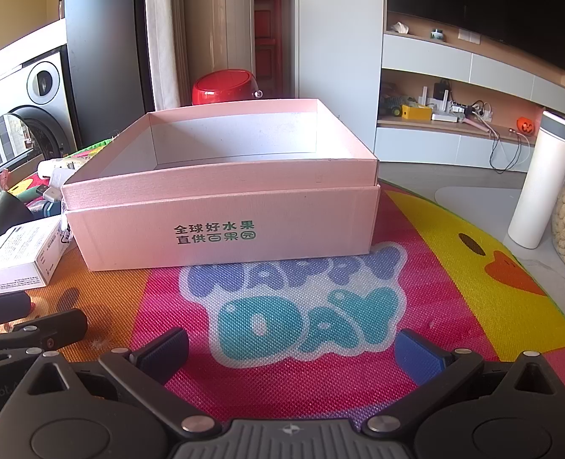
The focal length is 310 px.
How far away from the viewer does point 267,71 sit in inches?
64.08

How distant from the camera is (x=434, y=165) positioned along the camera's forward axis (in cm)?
176.4

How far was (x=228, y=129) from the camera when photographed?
340 millimetres

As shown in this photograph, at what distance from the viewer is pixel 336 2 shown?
1254 millimetres

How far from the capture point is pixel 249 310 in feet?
0.553

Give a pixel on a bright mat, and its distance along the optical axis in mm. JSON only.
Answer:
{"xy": [434, 242], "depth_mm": 219}

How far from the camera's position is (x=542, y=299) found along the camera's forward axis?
0.585ft

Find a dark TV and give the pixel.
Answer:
(481, 9)

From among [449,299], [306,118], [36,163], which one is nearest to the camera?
[449,299]

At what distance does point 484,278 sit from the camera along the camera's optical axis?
0.608 feet

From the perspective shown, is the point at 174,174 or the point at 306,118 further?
the point at 306,118

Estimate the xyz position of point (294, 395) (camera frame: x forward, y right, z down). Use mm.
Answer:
(126, 5, 73)

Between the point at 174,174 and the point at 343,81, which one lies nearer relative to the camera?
the point at 174,174

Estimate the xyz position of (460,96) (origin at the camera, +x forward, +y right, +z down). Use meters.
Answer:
(1.797, 1.219, -0.951)

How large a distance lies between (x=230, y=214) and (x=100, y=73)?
47.05 inches

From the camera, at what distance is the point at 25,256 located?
0.574 feet

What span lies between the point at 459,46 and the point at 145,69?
174.2 centimetres

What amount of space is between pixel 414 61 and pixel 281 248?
1.700m

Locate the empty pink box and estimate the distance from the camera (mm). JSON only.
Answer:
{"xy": [224, 207], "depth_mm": 182}

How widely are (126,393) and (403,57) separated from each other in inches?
70.88
